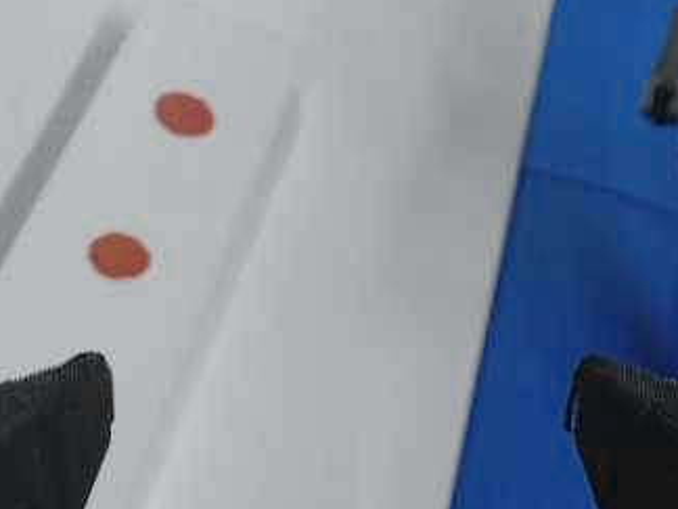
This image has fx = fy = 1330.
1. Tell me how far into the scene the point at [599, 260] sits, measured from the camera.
0.469m
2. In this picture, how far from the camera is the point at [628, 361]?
0.444m
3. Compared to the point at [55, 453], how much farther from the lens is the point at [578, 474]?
0.266m
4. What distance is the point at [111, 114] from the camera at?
0.432m
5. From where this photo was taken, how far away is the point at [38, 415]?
0.138m
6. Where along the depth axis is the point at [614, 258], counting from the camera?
0.471m
